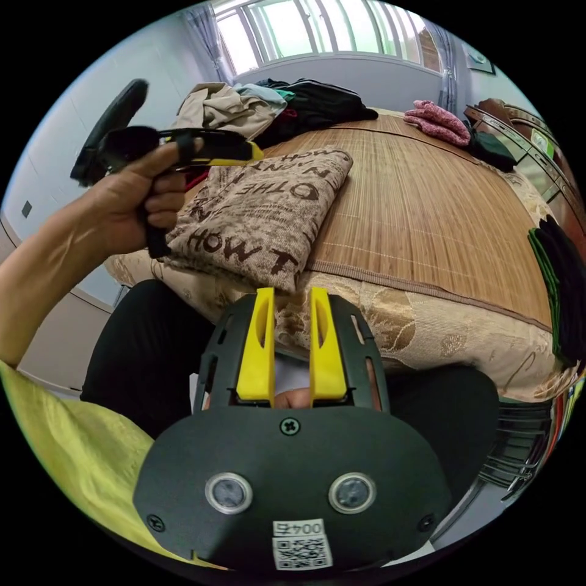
sensor-to-surface at x=327, y=262 distance: 8.2 inches
sensor-to-surface at x=266, y=353 distance: 2.9 inches
sensor-to-surface at x=206, y=265 distance: 9.0 inches
sensor-to-surface at x=326, y=211 distance: 8.5 inches
sensor-to-surface at x=217, y=304 distance: 9.6 inches
sensor-to-surface at x=350, y=383 distance: 2.5 inches
the surface at x=225, y=347 depth (from camera): 3.0 inches
